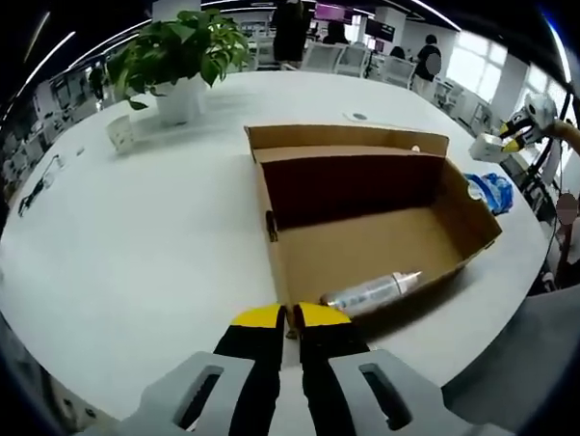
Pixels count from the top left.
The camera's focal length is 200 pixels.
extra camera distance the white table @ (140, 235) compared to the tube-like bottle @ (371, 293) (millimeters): 56
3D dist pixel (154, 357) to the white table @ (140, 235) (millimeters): 168
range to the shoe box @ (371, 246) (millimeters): 242
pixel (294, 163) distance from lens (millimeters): 205
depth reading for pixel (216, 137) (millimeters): 387
